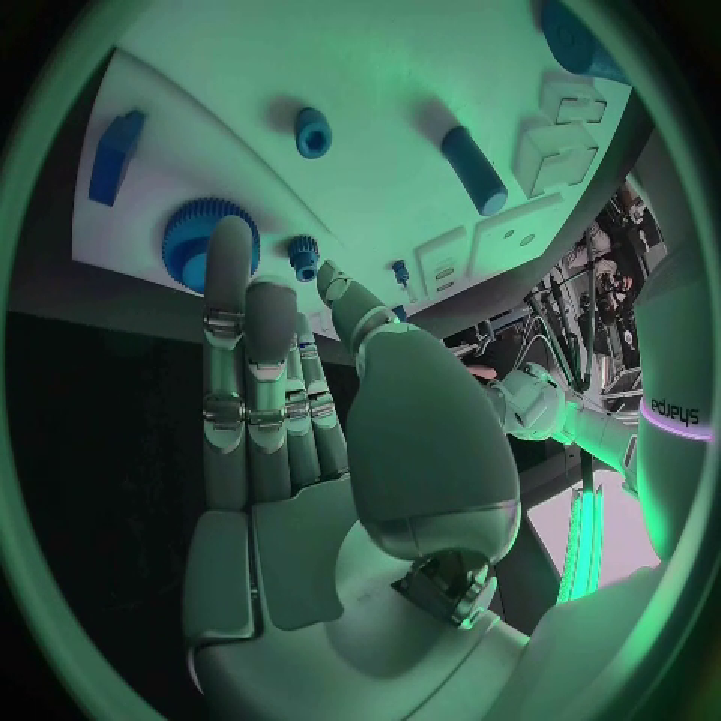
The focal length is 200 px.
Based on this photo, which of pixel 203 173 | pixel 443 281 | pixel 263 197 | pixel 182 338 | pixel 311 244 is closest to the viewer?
pixel 203 173

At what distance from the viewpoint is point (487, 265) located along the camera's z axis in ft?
0.76

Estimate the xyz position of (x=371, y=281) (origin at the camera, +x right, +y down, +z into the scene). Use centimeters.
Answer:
(1.7, -6.8, 21.0)

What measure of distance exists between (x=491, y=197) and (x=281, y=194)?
105 millimetres

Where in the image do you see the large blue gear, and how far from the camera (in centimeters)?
[203, 239], 8.2 centimeters

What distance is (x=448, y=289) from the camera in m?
0.27

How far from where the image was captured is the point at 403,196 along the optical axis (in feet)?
0.38

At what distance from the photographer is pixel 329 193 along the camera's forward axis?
100 millimetres

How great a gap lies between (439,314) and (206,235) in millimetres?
404

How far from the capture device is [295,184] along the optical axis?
0.09 m

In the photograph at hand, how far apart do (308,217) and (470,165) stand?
0.310 ft

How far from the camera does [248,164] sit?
0.07 m

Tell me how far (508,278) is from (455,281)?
0.17 m

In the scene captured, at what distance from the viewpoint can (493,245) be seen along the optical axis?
0.19 metres

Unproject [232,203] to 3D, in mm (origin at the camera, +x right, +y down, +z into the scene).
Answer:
(-67, -68, 85)

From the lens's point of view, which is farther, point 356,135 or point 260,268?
point 260,268

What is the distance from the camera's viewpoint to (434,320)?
42.2 cm

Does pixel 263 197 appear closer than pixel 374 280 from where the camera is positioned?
Yes
